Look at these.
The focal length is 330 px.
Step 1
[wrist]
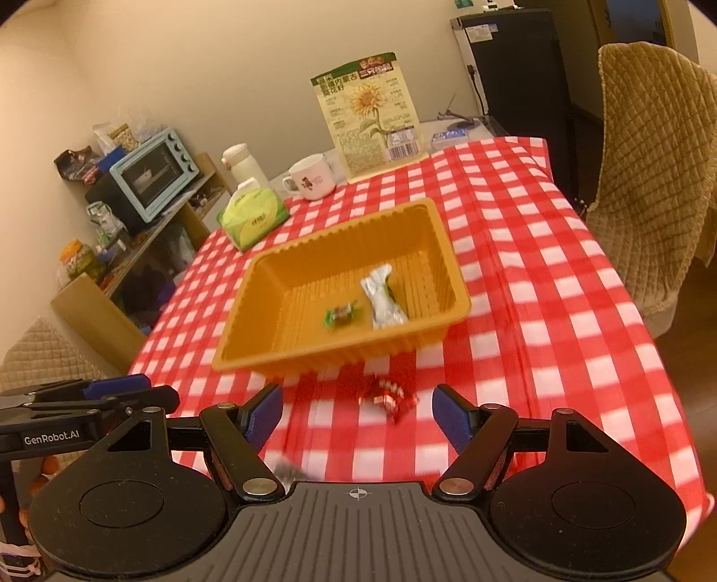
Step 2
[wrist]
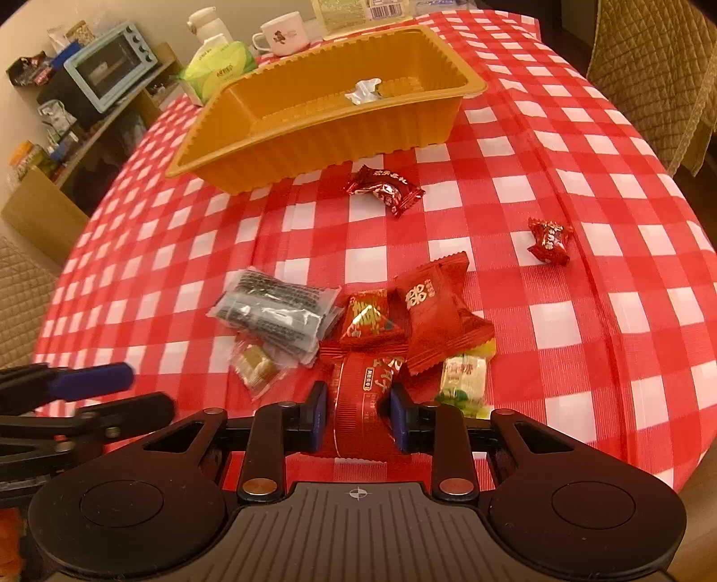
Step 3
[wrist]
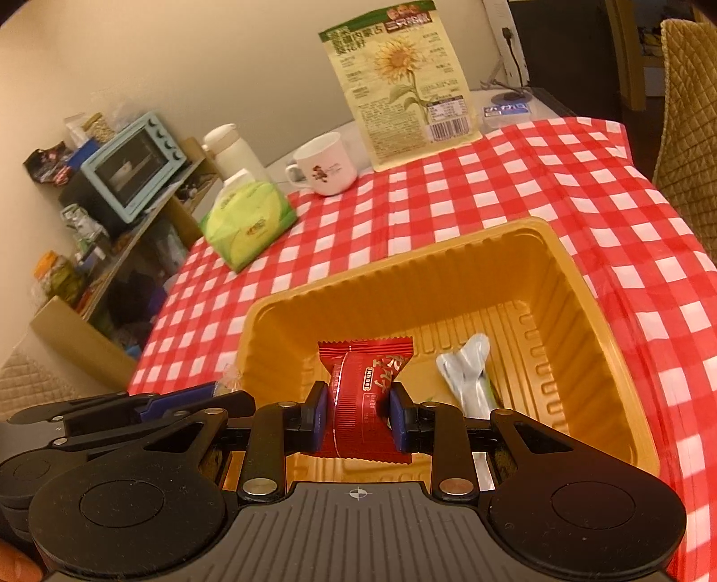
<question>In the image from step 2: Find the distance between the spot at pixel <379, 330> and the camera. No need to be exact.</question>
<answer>About 17 cm.</answer>
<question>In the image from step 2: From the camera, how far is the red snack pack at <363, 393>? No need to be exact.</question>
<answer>That's 13 cm.</answer>
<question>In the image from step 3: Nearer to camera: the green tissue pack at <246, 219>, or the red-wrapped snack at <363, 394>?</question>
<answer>That would be the red-wrapped snack.</answer>
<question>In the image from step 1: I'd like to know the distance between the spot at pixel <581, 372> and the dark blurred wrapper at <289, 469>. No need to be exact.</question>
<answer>Around 28 cm, point to point.</answer>
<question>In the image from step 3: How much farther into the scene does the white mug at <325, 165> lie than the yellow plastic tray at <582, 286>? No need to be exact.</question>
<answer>30 cm, approximately.</answer>
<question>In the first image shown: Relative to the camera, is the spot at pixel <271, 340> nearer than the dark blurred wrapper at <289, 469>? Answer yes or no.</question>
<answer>No</answer>
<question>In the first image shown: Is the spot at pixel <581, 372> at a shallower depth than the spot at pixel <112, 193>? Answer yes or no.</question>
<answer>Yes</answer>
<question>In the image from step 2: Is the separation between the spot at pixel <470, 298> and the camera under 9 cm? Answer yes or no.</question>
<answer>No</answer>
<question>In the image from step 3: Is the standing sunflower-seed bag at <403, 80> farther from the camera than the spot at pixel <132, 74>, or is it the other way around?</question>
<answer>the spot at pixel <132, 74></answer>
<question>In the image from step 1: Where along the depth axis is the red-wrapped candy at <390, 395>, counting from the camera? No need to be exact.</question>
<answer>Its depth is about 30 cm.</answer>
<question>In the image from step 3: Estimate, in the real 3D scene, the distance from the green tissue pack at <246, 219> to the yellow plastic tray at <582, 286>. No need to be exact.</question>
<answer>Roughly 44 cm.</answer>
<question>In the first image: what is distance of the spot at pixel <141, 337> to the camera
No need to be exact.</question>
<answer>Estimated at 96 cm.</answer>
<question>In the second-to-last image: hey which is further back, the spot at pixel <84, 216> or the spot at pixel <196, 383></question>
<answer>That would be the spot at pixel <84, 216>.</answer>
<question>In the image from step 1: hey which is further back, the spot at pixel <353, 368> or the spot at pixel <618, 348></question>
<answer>The spot at pixel <353, 368> is the farther one.</answer>
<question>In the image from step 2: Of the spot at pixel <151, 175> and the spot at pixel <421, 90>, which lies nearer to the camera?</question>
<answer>the spot at pixel <421, 90></answer>
